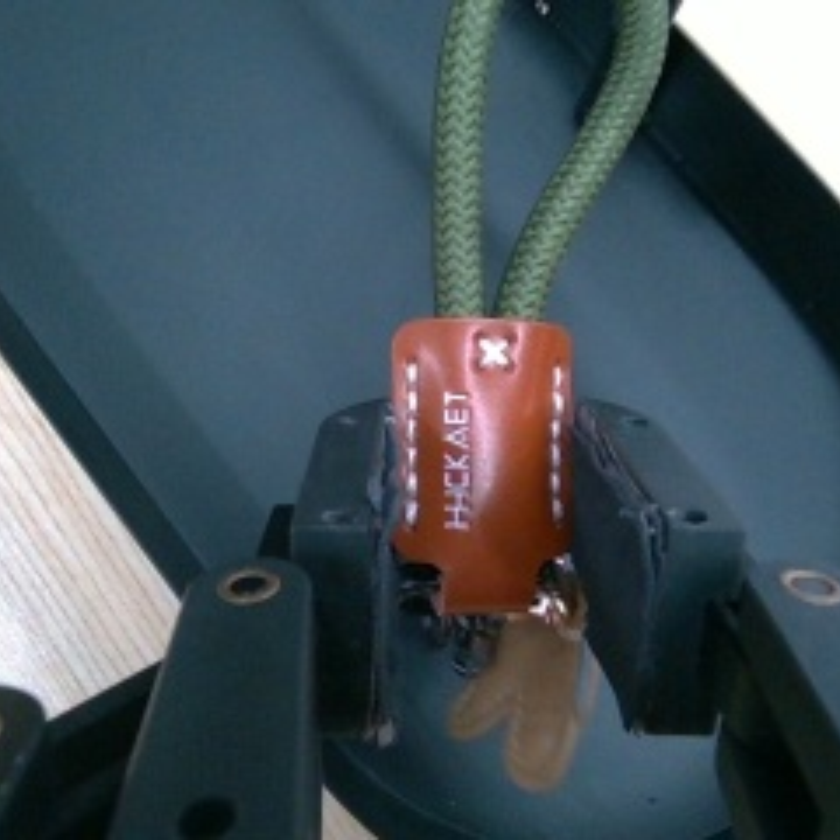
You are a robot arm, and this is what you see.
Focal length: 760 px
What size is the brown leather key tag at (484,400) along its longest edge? 3.3 cm
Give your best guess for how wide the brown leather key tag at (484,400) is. 2.0 cm
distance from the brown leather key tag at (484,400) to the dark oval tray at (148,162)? 13.6 cm
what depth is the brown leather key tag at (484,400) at 8.6 cm
